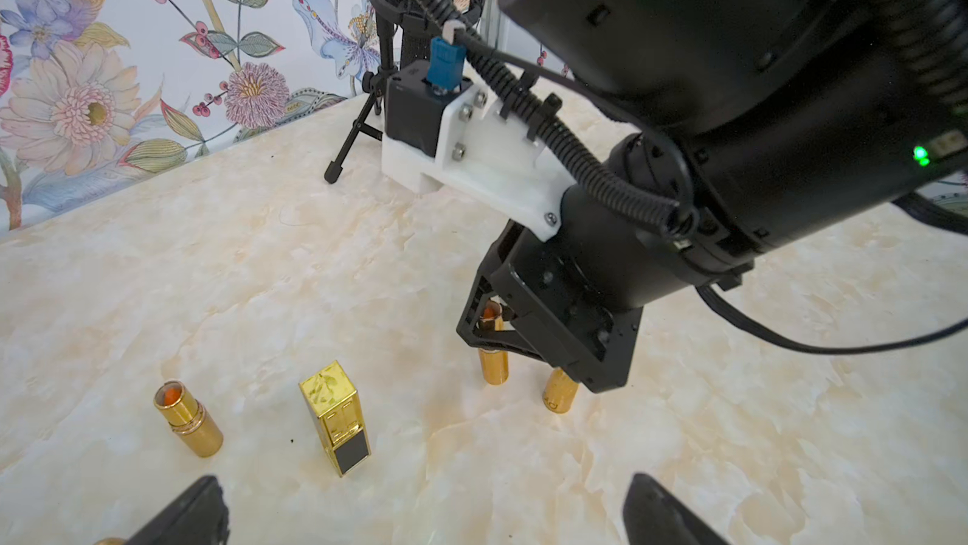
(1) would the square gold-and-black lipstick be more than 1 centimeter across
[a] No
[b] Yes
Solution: [b]
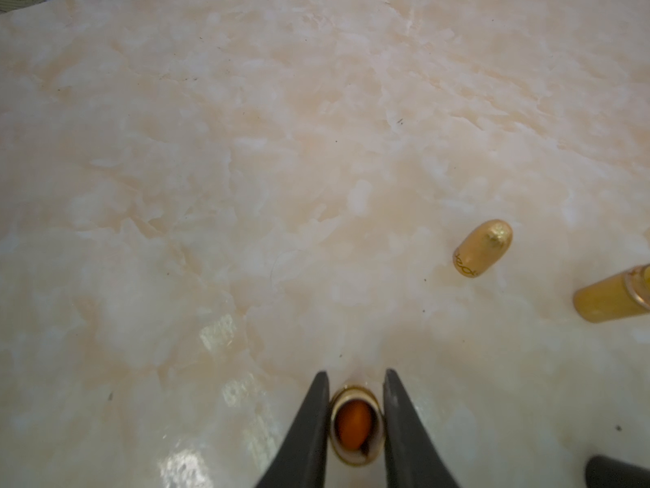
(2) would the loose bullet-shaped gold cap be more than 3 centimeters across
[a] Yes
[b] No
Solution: [b]
